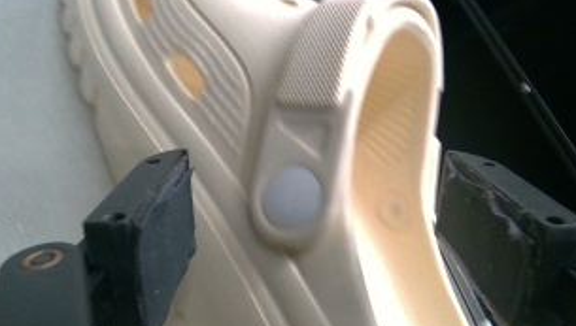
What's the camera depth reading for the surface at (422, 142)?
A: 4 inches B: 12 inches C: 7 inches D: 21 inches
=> C
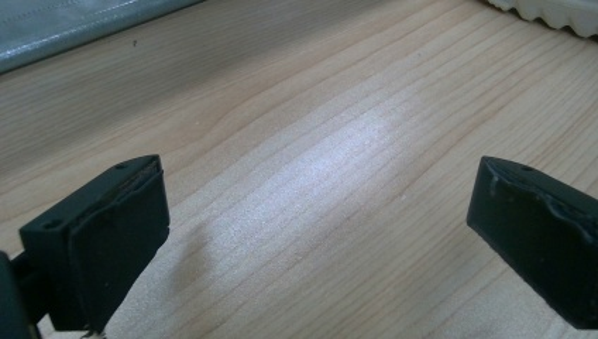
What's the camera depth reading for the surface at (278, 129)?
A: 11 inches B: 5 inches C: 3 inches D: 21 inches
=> B
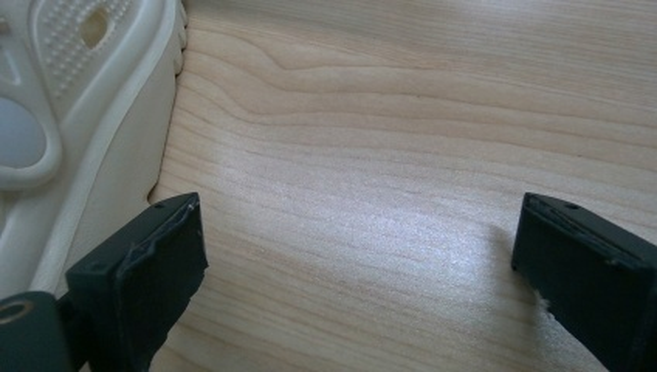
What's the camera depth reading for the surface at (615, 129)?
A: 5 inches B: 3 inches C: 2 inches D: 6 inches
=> A
